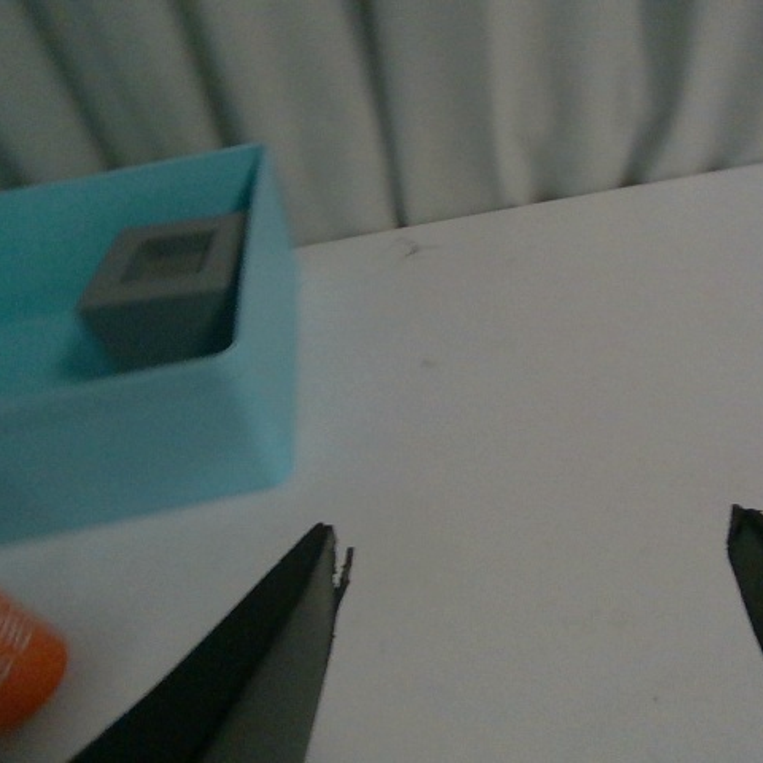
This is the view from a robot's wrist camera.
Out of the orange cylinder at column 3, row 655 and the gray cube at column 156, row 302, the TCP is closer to the orange cylinder.
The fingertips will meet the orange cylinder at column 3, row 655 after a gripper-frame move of 19.5 cm left, 15.5 cm down and 9.3 cm forward.
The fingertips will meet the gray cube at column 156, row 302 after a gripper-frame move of 17.8 cm left, 6.6 cm down and 25.6 cm forward.
